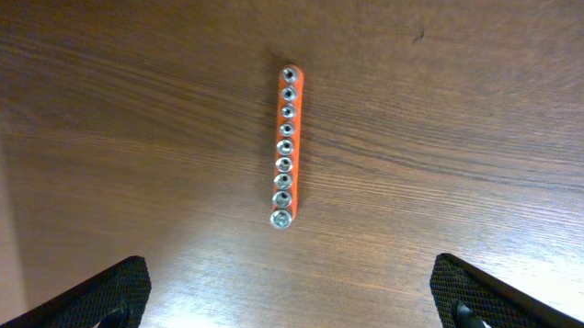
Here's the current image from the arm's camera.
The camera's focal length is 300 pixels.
Give the depth of pixel (51, 20) relative to the camera.
=> It's about 24.5 centimetres away.
is the camera less than 11 centimetres away from pixel (195, 64)
=> No.
Say which is nearer to the lens: pixel (318, 194) or pixel (24, 174).
=> Pixel (318, 194).
Tell me the distance from the viewpoint to pixel (192, 130).
=> About 24.6 centimetres.
Report the depth value at pixel (216, 130).
=> 24.2 centimetres.
In this image, is pixel (142, 137) over 48 centimetres away from the camera?
=> No.
